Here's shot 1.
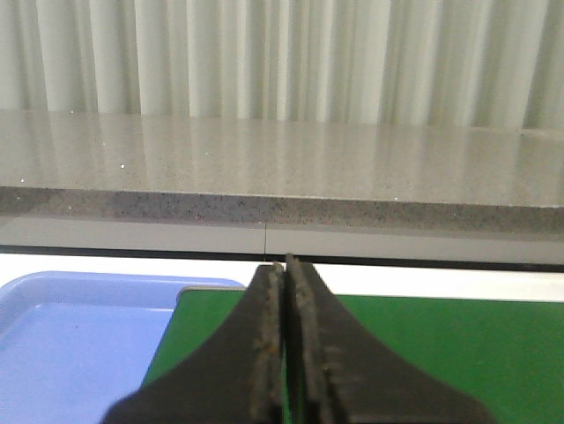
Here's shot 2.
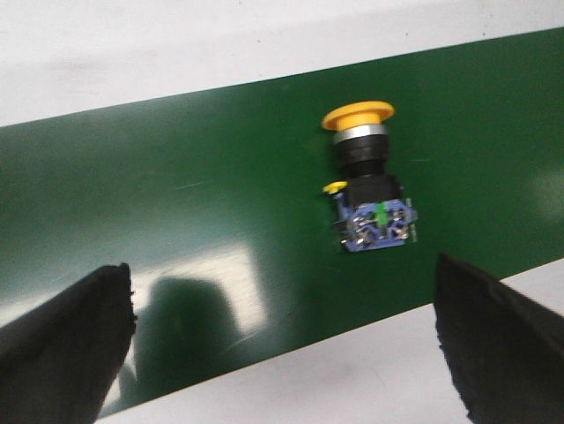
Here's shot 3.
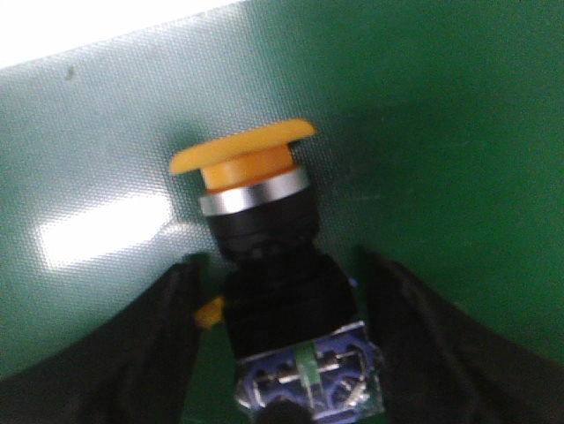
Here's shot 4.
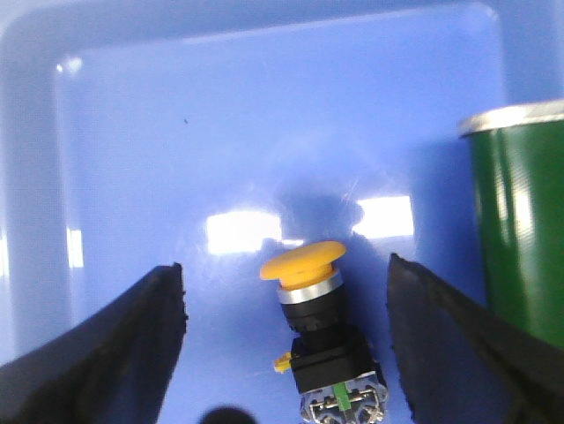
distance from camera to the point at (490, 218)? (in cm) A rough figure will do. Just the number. 14
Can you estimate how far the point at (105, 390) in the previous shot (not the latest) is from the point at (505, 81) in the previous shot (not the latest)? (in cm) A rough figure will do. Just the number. 14
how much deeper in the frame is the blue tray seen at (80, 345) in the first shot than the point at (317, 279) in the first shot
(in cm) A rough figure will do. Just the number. 32
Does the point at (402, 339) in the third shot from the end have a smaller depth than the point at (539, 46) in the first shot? yes
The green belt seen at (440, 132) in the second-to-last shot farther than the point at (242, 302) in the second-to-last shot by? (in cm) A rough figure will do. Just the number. 3
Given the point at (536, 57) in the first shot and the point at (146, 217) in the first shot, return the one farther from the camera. point at (536, 57) in the first shot
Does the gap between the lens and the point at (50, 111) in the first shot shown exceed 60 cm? yes
